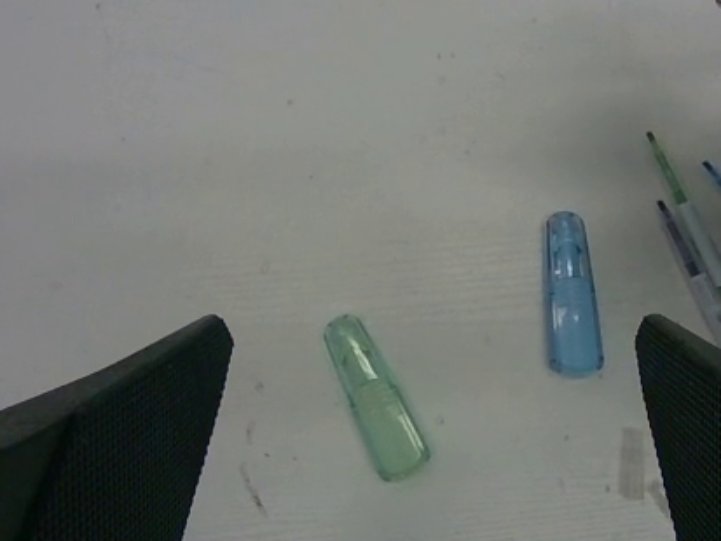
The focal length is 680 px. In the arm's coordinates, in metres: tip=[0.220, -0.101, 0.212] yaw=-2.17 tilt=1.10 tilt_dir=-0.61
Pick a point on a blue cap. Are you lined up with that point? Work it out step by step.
Blue cap: pixel (575, 337)
Where the gripper would land, going straight down: (429, 401)
Error right in the picture ~ 0.072 m
Error up in the picture ~ 0.031 m
Picture right, in the arm's axes = (cos(yaw), sin(yaw)) = (cos(-2.17), sin(-2.17)) = (-0.564, -0.826)
Picture up, in the arm's axes = (-sin(yaw), cos(yaw)) = (0.826, -0.564)
Move = error right * picture right + error up * picture up = 0.072 * (-0.564, -0.826) + 0.031 * (0.826, -0.564) = (-0.015, -0.077) m
New position = tip + move = (0.220, -0.101) + (-0.015, -0.077) = (0.205, -0.178) m
Distance to move = sqrt((-0.015)**2 + (-0.077)**2) = 0.078 m
Lined up (within 0.02 m)? 0.078 >= 0.02, so no
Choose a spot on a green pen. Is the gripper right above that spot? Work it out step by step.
Green pen: pixel (706, 246)
Where the gripper would land, going straight down: (429, 401)
Error right in the picture ~ 0.147 m
Error up in the picture ~ 0.081 m
Picture right, in the arm's axes = (cos(yaw), sin(yaw)) = (cos(-2.17), sin(-2.17)) = (-0.564, -0.826)
Picture up, in the arm's axes = (-sin(yaw), cos(yaw)) = (0.826, -0.564)
Move = error right * picture right + error up * picture up = 0.147 * (-0.564, -0.826) + 0.081 * (0.826, -0.564) = (-0.016, -0.167) m
New position = tip + move = (0.220, -0.101) + (-0.016, -0.167) = (0.204, -0.268) m
Distance to move = sqrt((-0.016)**2 + (-0.167)**2) = 0.168 m
Lined up (within 0.02 m)? 0.168 >= 0.02, so no
